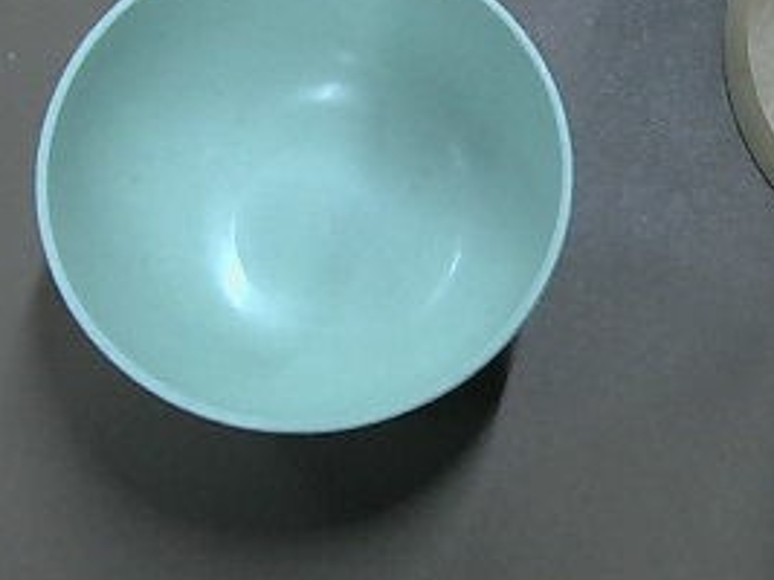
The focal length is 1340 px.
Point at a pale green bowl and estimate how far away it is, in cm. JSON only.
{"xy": [302, 158], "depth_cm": 38.9}
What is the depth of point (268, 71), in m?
0.382
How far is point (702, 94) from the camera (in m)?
0.416
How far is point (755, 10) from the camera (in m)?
0.413
